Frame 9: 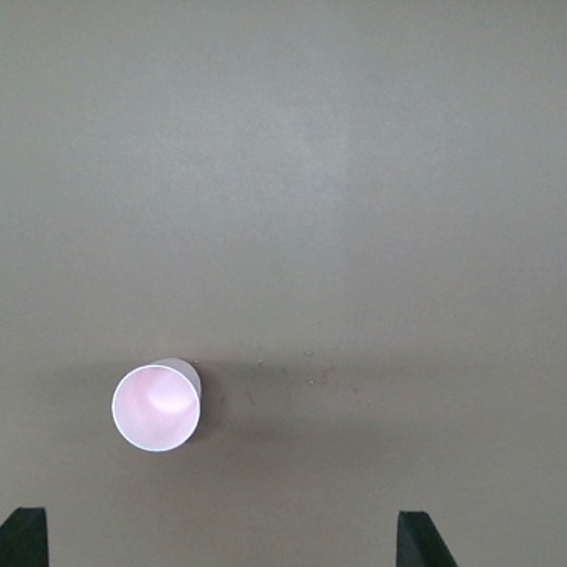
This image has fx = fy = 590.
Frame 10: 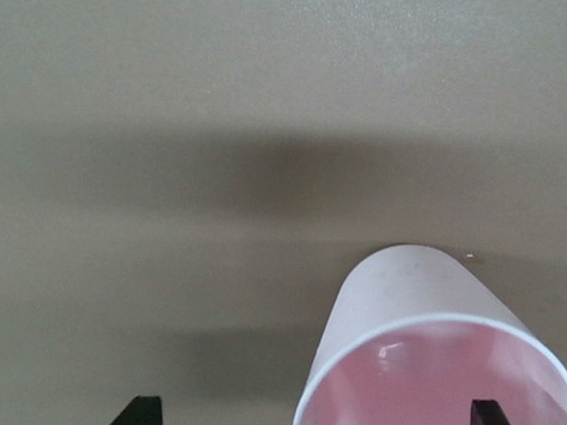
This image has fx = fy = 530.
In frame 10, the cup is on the right.
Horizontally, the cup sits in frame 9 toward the left.
